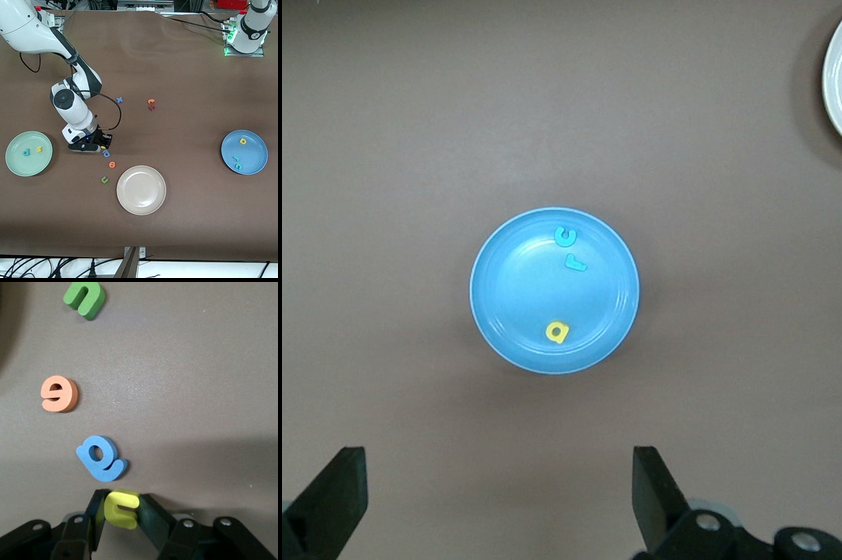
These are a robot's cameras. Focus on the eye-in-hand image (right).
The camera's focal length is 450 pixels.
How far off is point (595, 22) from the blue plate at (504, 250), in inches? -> Estimated: 10.9 inches.
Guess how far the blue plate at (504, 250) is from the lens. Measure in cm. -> Looks like 53.5 centimeters.
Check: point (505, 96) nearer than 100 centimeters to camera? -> yep
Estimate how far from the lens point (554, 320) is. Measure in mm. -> The depth is 553 millimeters.
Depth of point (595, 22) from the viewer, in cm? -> Point (595, 22) sits about 51.2 centimeters away.
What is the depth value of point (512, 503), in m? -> I'd estimate 0.588 meters.
